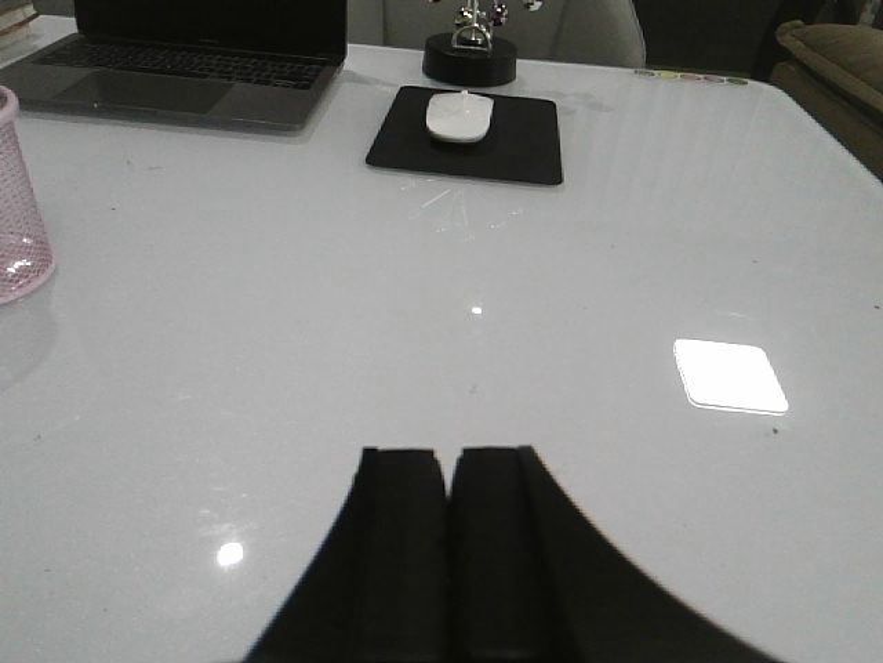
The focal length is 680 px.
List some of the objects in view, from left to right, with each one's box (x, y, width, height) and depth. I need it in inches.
- laptop: [0, 0, 346, 131]; 28.1 in
- black mouse pad: [366, 86, 197, 99]; 24.5 in
- black round decorative stand: [422, 33, 95, 54]; 29.0 in
- white computer mouse: [426, 90, 68, 54]; 23.9 in
- brown cushion: [770, 61, 113, 119]; 48.6 in
- brown cushion: [777, 21, 106, 98]; 52.0 in

